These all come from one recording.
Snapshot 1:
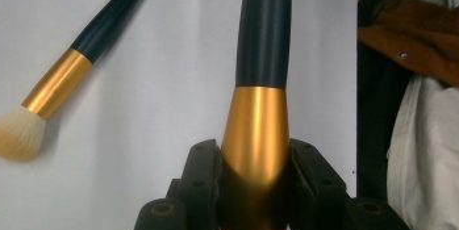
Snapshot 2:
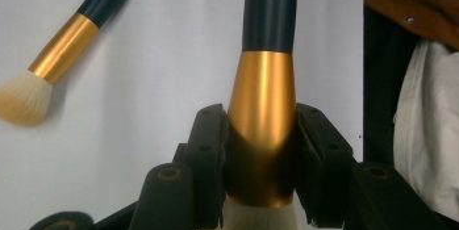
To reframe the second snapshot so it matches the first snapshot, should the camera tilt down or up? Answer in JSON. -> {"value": "up"}
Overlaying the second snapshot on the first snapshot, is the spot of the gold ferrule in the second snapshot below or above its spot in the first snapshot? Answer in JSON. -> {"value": "above"}
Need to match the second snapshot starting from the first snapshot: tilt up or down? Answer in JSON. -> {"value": "down"}
